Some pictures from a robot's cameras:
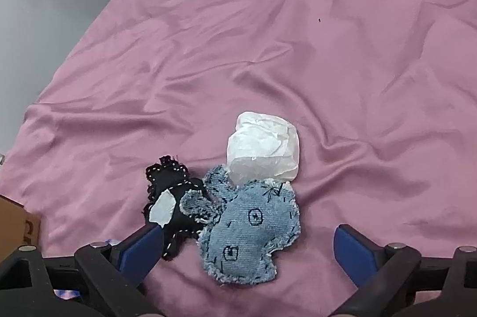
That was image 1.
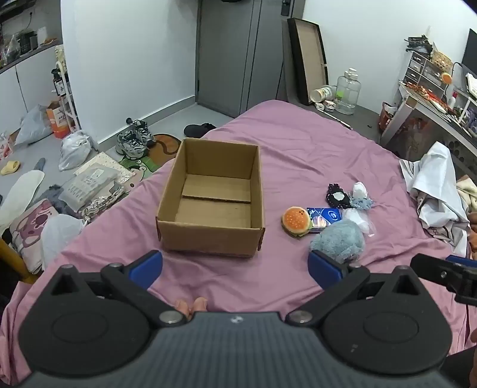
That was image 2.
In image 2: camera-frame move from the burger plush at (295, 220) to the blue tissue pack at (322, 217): 2 inches to the right, 0 inches up and 1 inch forward
